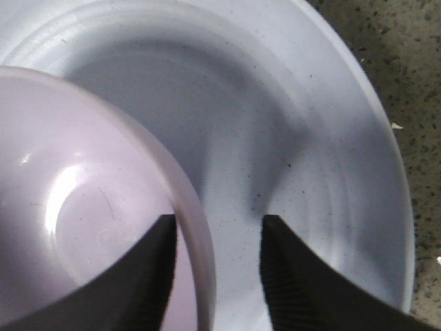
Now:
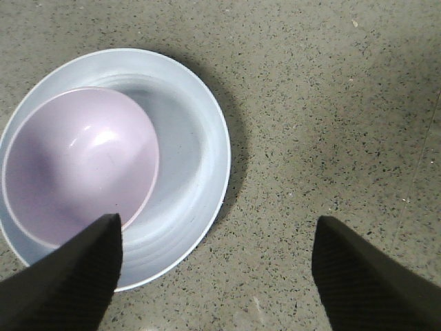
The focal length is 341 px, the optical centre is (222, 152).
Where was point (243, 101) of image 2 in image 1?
out of view
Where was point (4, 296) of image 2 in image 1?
on the gripper
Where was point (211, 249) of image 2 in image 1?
out of view
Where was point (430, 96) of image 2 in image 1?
out of view
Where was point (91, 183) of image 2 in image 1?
[87, 254]
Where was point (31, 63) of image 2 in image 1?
out of view
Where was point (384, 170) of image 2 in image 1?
out of view
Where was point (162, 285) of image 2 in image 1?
out of view
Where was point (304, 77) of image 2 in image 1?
out of view
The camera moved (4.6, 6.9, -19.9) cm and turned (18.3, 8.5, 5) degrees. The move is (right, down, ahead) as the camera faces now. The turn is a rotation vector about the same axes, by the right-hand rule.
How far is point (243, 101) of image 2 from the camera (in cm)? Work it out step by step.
In image 1: out of view, so can't triangulate
Depth ≈ 33.5 cm
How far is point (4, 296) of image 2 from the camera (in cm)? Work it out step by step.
In image 1: it moves with the camera, so can't triangulate
Depth ≈ 6.8 cm
